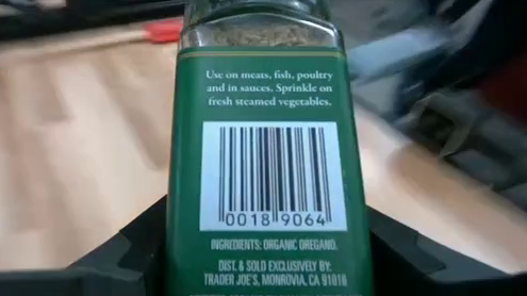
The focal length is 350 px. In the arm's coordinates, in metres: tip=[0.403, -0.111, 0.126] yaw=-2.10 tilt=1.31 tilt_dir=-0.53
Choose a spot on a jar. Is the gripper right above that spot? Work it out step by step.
Jar: pixel (257, 168)
Spot straight below the gripper: (265, 209)
Offset right in the image ≈ -0.006 m
Offset up in the image ≈ -0.022 m (measured parallel to the ground, though from here the point appears above the landing spot)
Image right, in the arm's axes = (cos(yaw), sin(yaw)) = (cos(-2.10), sin(-2.10)) = (-0.505, -0.863)
Image up, in the arm's axes = (-sin(yaw), cos(yaw)) = (0.863, -0.505)
Move = offset right · image right + offset up · image up = -0.006 · (-0.505, -0.863) + (-0.022) · (0.863, -0.505) = (-0.016, 0.016) m
Target = tip + move = (0.403, -0.111) + (-0.016, 0.016) = (0.387, -0.095) m
Distance to move = √((-0.016)² + 0.016²) = 0.023 m
Lined up (within 0.02 m)? 0.023 ≥ 0.02, so no
